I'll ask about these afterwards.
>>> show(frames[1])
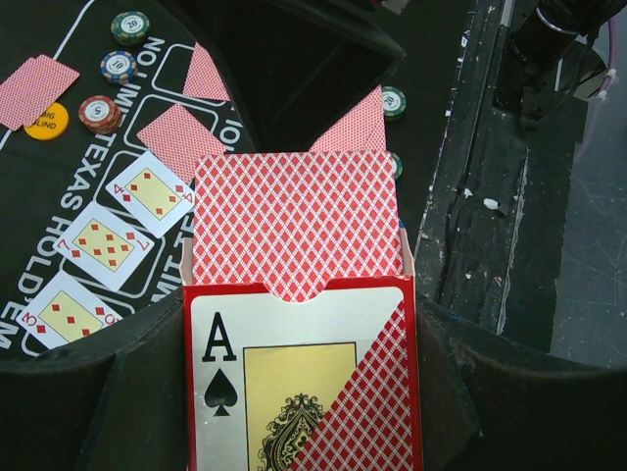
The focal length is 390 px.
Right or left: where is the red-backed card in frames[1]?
left
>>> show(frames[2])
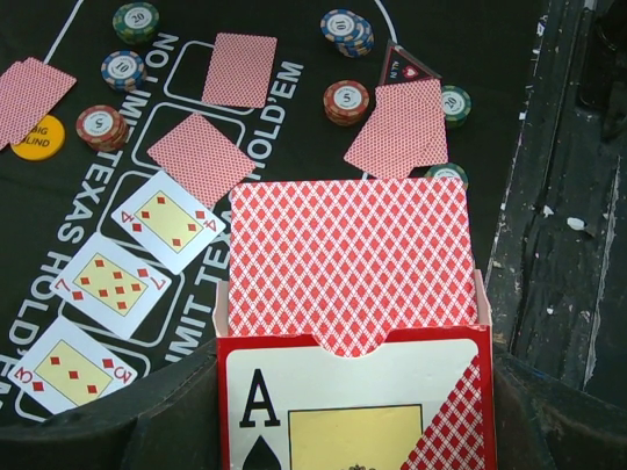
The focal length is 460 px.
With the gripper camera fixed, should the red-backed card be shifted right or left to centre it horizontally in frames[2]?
right
